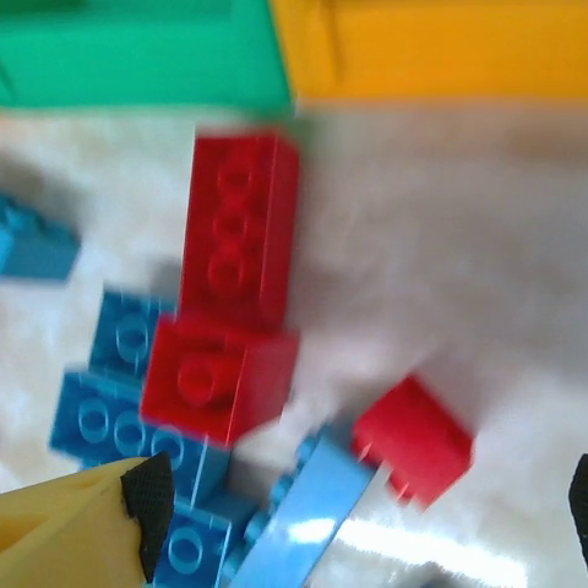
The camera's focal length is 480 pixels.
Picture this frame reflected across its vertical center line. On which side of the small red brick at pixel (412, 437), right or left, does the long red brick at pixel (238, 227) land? Right.
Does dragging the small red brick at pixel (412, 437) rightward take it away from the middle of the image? Yes.
